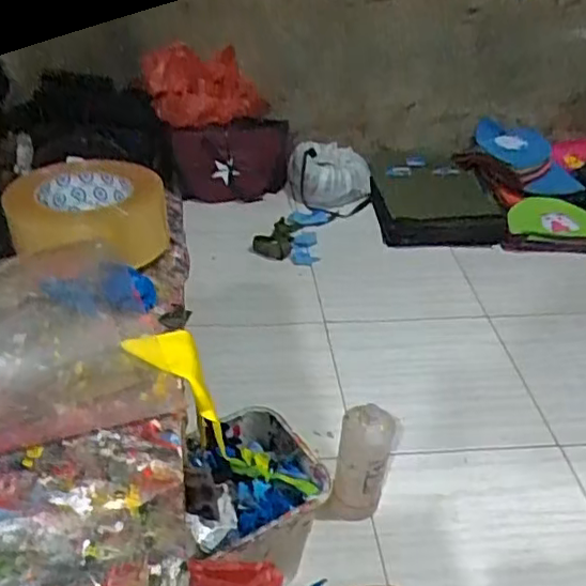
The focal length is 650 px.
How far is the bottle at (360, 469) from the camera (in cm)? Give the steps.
Edge pixels: (375, 404), (355, 520)
True span ≈ 19.4 cm
Span in the image = sqrt((375 - 355)^2 + (520 - 404)^2) = 118 px
Distance from the camera = focal length * true span / span in the image = 650 * 19.4 / 118 = 106.9 cm
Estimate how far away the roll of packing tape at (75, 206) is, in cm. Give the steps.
Edge pixels: (0, 200), (167, 218)
True span ≈ 13.9 cm
Span in the image = sqrt((167 - 0)^2 + (218 - 200)^2) = 168 px
Distance from the camera = focal length * true span / span in the image = 650 * 13.9 / 168 = 53.8 cm
